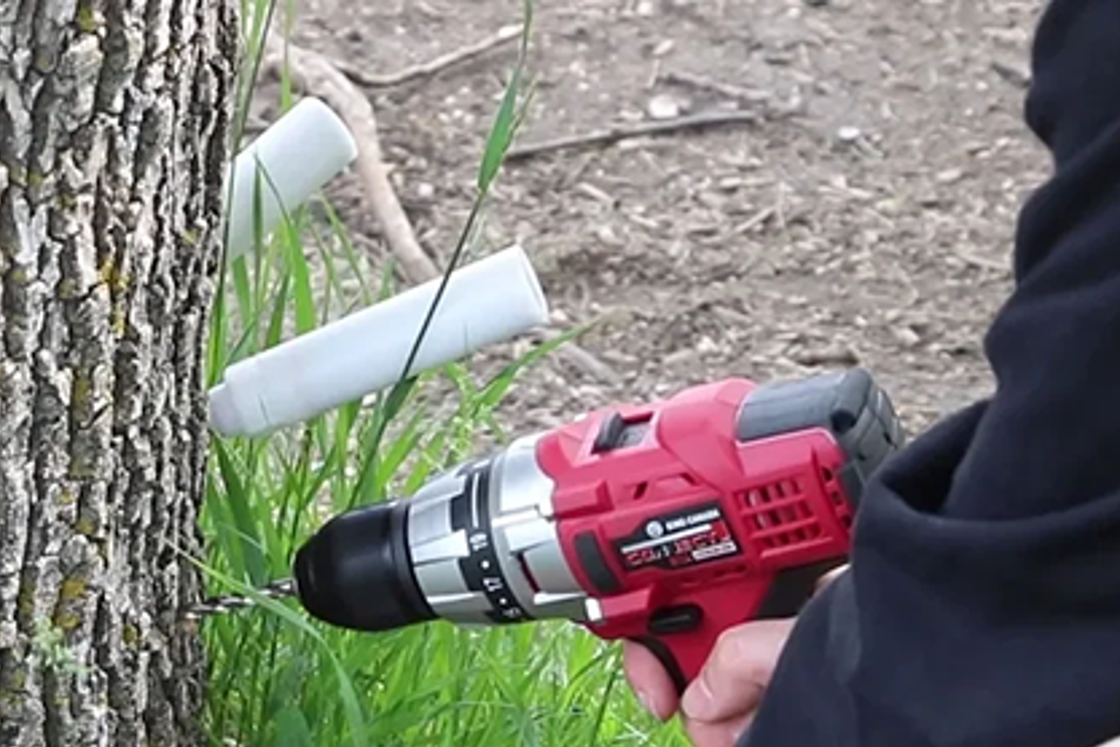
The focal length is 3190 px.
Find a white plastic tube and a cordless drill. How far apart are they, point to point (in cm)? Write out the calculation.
White plastic tube: at (380, 345), depth ≈ 119.0 cm
Cordless drill: at (621, 522), depth ≈ 110.2 cm
Gap in the image plane ≈ 10.2 cm
Depth gap = 119.0 - 110.2 = 8.8 cm
Total distance = √(gap in the image plane² + depth gap²) = √(10.2² + 8.8²) = 13.5 cm
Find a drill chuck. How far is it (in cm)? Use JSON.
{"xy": [361, 570], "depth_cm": 115.5}
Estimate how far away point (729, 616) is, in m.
1.117
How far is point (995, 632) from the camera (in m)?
0.881
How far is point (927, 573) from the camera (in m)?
0.887
